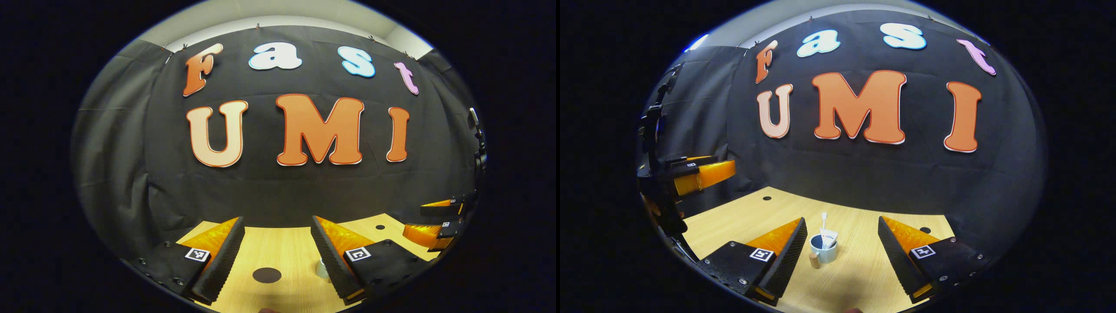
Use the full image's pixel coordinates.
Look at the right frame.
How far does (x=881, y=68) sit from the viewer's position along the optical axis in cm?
42.6

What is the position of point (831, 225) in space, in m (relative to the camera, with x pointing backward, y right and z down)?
(-0.537, -0.031, 0.315)

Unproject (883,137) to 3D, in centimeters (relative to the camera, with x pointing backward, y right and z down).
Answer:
(-52.0, 17.8, -10.2)

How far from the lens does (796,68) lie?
0.540 metres

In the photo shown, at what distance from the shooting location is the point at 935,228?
44.4cm

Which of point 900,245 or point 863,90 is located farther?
point 863,90

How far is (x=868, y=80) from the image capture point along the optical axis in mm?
460

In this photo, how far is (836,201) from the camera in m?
0.702

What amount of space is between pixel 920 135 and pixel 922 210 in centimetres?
40.8

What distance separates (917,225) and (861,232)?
0.262 metres

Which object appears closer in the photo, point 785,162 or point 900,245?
point 900,245

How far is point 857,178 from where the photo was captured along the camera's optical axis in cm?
62.6

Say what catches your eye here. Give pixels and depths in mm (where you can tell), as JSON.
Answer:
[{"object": "cup", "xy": [822, 251], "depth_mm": 289}, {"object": "desk", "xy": [864, 278]}]

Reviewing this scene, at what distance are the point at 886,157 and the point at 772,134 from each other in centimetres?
61.1

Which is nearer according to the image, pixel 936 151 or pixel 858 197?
pixel 936 151

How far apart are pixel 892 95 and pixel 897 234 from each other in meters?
0.525

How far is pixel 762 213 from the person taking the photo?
1.835 ft

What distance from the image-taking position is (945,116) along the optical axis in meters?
0.413
